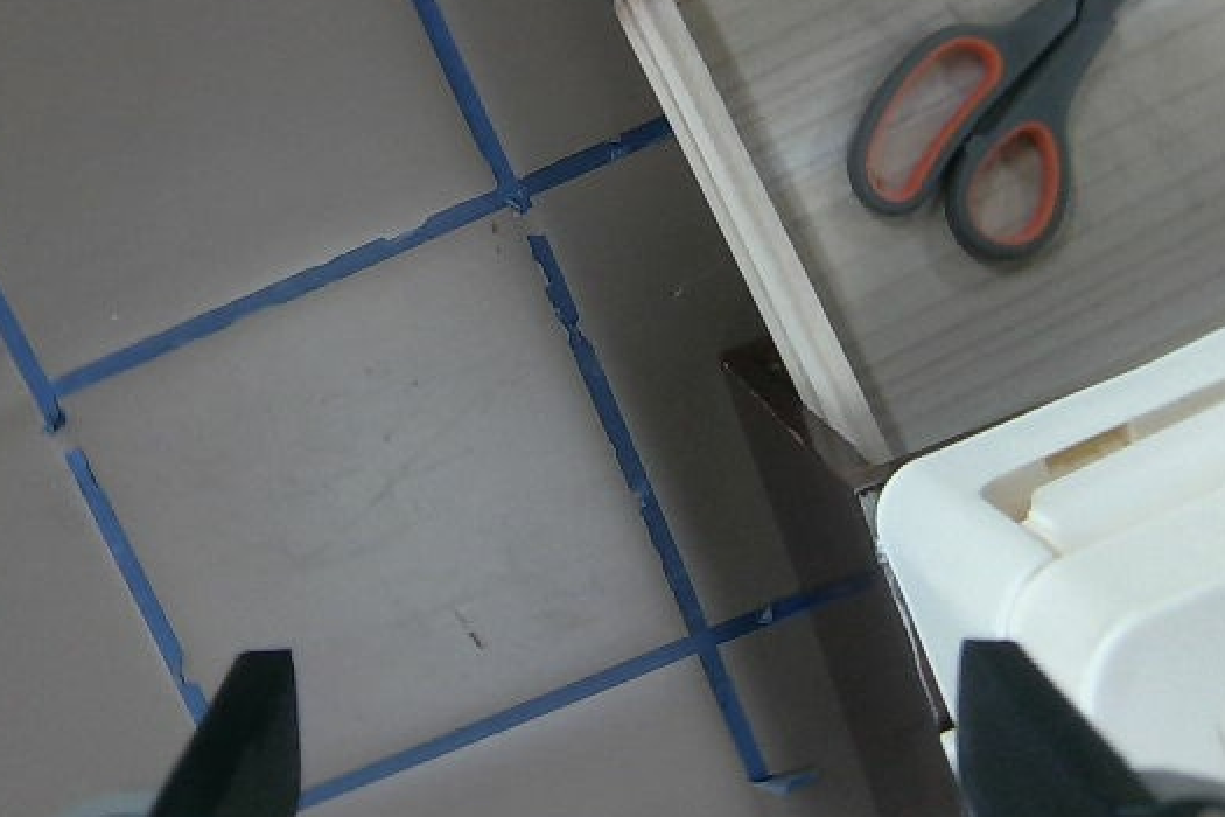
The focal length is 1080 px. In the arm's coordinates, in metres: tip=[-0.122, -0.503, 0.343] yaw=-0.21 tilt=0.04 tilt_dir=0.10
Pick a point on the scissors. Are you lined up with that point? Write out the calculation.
Scissors: at (999, 117)
Spot straight below the gripper: (543, 333)
Offset right in the picture ≈ 0.165 m
Offset up in the picture ≈ 0.091 m
Picture right, in the arm's axes = (cos(yaw), sin(yaw)) = (cos(-0.21), sin(-0.21)) = (0.978, -0.208)
Picture up, in the arm's axes = (-sin(yaw), cos(yaw)) = (0.208, 0.978)
Move = offset right · picture right + offset up · picture up = 0.165 · (0.978, -0.208) + 0.091 · (0.208, 0.978) = (0.180, 0.055) m
Goal = tip + move = (-0.122, -0.503) + (0.180, 0.055) = (0.058, -0.448) m
Length of the move = √(0.180² + 0.055²) = 0.188 m
Lined up (within 0.02 m)? 0.188 ≥ 0.02, so no
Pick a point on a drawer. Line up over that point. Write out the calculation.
Drawer: at (719, 166)
Spot straight below the gripper: (543, 333)
Offset right in the picture ≈ 0.061 m
Offset up in the picture ≈ 0.076 m
Picture right, in the arm's axes = (cos(yaw), sin(yaw)) = (cos(-0.21), sin(-0.21)) = (0.978, -0.208)
Picture up, in the arm's axes = (-sin(yaw), cos(yaw)) = (0.208, 0.978)
Move = offset right · picture right + offset up · picture up = 0.061 · (0.978, -0.208) + 0.076 · (0.208, 0.978) = (0.075, 0.062) m
Goal = tip + move = (-0.122, -0.503) + (0.075, 0.062) = (-0.047, -0.441) m
Length of the move = √(0.075² + 0.062²) = 0.097 m
Lined up already (within 0.02 m)? 0.097 ≥ 0.02, so no
